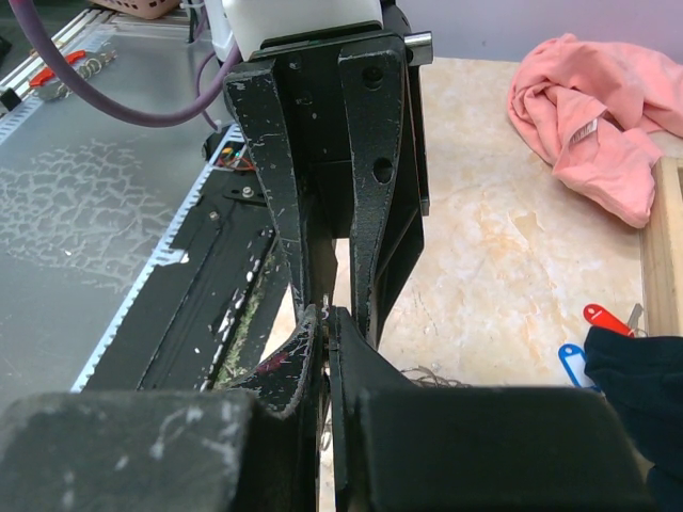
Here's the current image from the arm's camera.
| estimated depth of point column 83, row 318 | 17.3 inches |
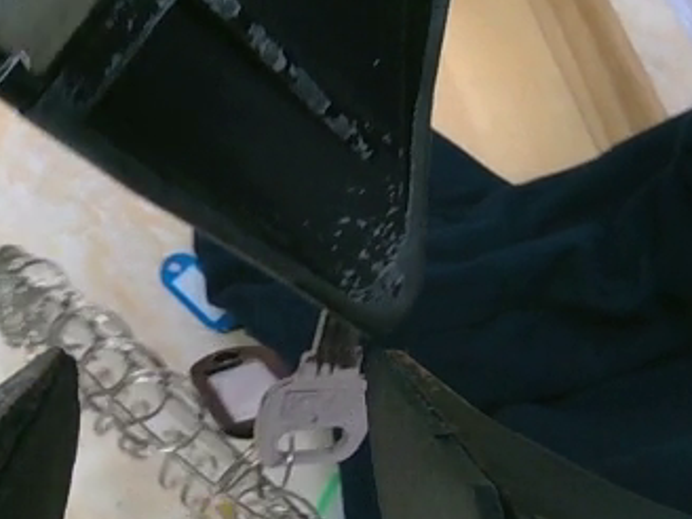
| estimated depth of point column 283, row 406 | 5.9 inches |
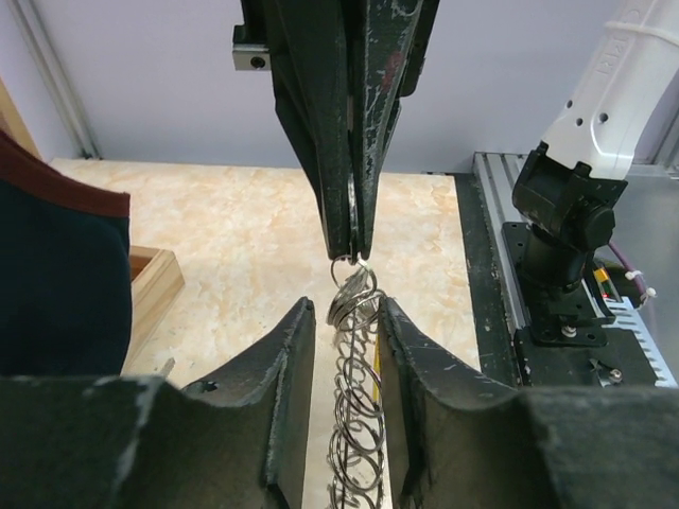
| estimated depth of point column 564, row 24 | 22.9 inches |
